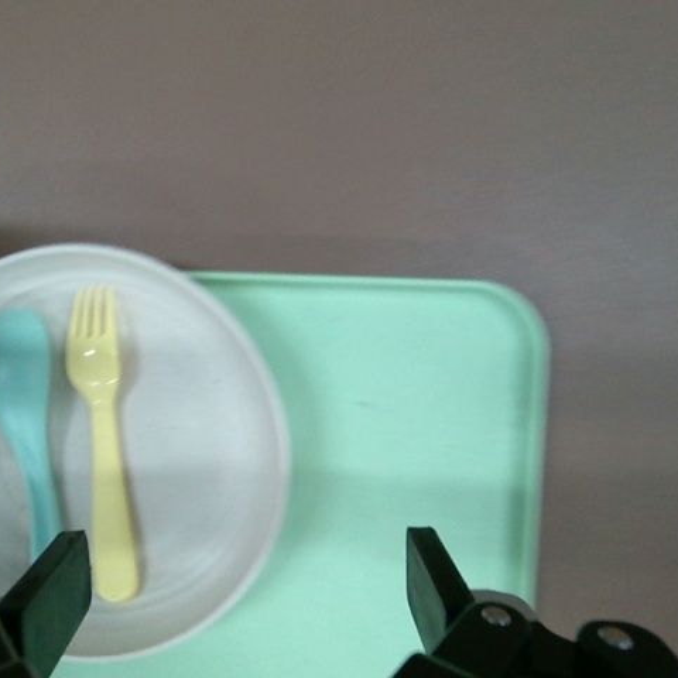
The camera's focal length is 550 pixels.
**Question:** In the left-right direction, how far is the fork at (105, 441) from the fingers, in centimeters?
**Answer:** Left: 7.9 centimeters.

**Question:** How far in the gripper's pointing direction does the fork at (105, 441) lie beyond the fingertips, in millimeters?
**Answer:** 112 millimeters.

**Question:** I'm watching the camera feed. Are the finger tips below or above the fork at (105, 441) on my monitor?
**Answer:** Below.

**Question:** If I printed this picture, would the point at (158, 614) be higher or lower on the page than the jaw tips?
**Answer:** Lower.

